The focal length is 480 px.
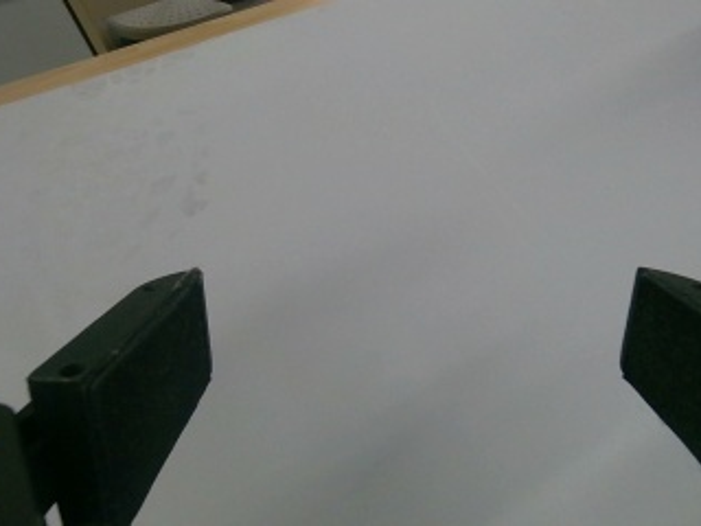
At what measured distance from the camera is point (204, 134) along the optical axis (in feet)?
0.922

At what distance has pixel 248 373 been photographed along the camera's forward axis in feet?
0.577

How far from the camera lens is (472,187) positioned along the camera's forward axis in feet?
0.738

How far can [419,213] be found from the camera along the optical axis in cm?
21.8

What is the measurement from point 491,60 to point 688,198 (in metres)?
0.149

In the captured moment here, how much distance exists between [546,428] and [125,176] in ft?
0.788

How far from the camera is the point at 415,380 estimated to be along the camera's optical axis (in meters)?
0.165

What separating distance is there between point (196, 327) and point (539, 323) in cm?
13.0

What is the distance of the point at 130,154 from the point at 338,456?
0.215 meters

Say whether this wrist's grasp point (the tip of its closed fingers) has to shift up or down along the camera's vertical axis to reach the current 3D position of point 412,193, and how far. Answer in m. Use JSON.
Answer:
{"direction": "up", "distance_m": 0.040}

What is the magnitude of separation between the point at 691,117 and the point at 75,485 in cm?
29.5

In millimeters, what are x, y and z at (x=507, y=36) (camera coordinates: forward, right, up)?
(314, 105, 152)

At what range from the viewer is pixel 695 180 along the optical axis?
0.210 m

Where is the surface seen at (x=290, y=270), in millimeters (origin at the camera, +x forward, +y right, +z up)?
(205, -26, -3)

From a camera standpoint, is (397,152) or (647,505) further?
(397,152)

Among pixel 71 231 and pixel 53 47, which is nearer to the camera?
pixel 71 231

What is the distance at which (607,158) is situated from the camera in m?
0.226

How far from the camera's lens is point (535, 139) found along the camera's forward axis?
24.2 cm

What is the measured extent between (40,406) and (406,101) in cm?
25.4

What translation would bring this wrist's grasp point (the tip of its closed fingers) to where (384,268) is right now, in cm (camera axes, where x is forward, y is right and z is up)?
(8.6, 0.1, 0.5)

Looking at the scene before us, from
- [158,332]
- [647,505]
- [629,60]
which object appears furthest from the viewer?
[629,60]

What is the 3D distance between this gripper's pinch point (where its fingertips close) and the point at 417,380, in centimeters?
6.2

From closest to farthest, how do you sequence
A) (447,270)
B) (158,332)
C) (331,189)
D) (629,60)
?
(158,332) < (447,270) < (331,189) < (629,60)

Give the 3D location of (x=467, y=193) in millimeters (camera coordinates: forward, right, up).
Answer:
(222, 55, 32)

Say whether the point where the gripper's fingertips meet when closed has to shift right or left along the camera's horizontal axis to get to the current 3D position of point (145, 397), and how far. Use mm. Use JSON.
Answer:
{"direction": "left", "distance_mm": 44}

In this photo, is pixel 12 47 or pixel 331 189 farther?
pixel 12 47

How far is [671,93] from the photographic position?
253 millimetres
